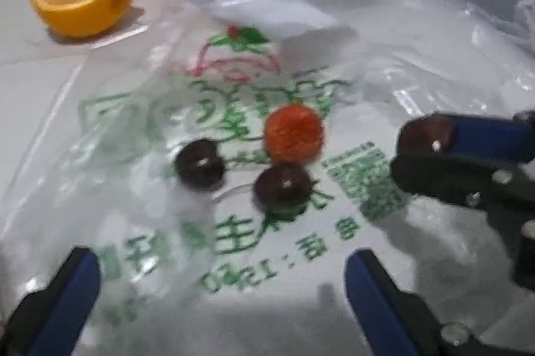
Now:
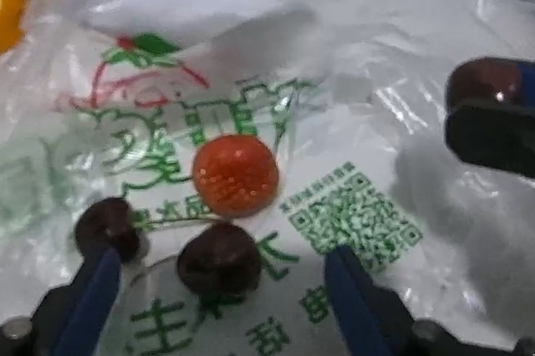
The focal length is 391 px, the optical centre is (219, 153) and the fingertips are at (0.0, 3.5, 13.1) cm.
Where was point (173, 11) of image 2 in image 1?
[266, 15]
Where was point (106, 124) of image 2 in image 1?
[194, 92]
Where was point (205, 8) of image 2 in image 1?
[286, 17]
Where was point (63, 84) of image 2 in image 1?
[179, 54]
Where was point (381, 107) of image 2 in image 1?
[396, 105]
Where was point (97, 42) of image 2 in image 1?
[211, 28]
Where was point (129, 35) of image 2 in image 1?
[237, 26]
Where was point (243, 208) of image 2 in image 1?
[298, 158]
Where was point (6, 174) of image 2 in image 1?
[121, 115]
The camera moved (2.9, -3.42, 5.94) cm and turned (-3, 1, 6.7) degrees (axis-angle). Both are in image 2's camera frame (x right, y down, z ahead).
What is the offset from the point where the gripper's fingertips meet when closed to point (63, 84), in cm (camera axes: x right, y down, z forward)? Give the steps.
Same point in image 1: (179, 54)
Lens distortion: too large to triangulate
Estimated depth ≈ 14.1 cm
Right of the camera ≈ -6.0 cm
Down from the camera ≈ -2.7 cm
From the fingertips = (right, down, depth) − fingertips = (-6.0, -2.7, 14.1) − (0.0, 3.5, 13.1) = (-6.0, -6.2, 1.0) cm
Between the fingers? no
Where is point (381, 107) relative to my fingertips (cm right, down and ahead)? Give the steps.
Same point in image 1: (396, 105)
Lens distortion: too large to triangulate
Estimated depth ≈ 17.0 cm
Right of the camera ≈ 7.5 cm
Down from the camera ≈ -2.1 cm
From the fingertips = (right, down, depth) − fingertips = (7.5, -2.1, 17.0) − (0.0, 3.5, 13.1) = (7.5, -5.6, 3.9) cm
Between the fingers? no
